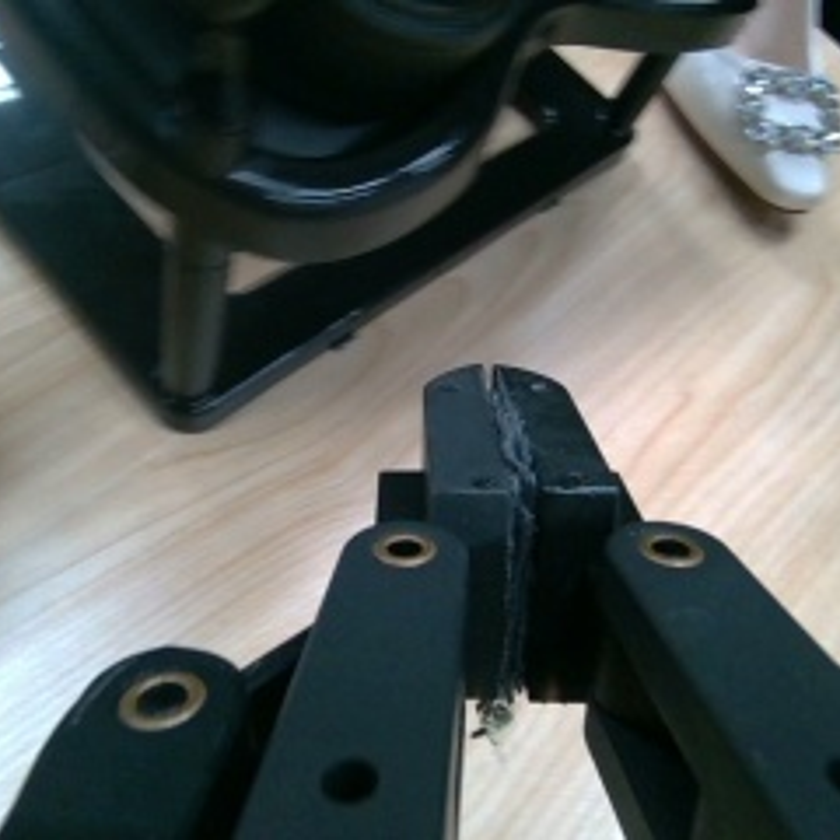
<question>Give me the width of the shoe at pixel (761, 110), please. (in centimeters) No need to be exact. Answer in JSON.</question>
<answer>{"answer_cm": 5}</answer>
